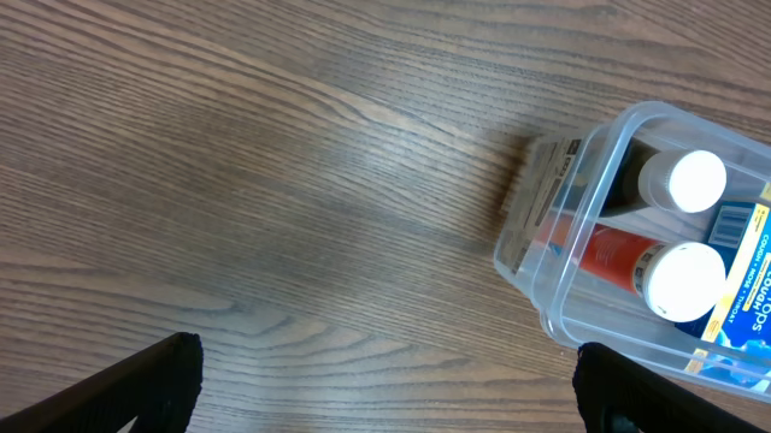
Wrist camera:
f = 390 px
the container located at (593, 312) left-right offset from the fingertips - Right 0.169 m
claw tip to the white cap located at (681, 182) distance - 0.168 m
the container located at (593, 312) ahead of fingertips along the gripper's pointing direction - 0.180 m
